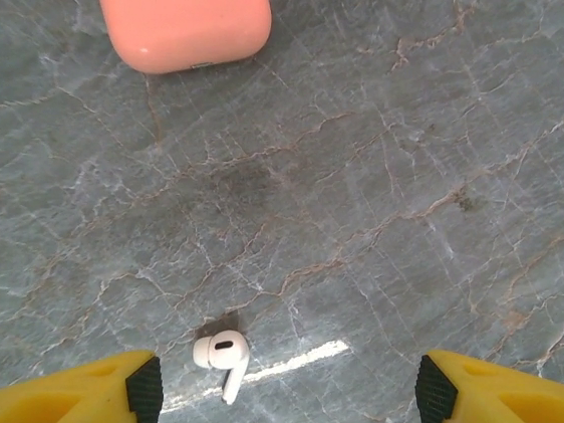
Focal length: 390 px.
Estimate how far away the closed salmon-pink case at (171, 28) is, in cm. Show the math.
True span: about 5.8 cm
Edge pixels: (107, 28), (270, 28)
Span in the image = 270 - 107 = 163 px
Distance = focal length * true span / span in the image = 390 * 5.8 / 163 = 13.9 cm
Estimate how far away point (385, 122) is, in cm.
17.1
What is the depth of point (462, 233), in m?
0.18
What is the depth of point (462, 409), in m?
0.07
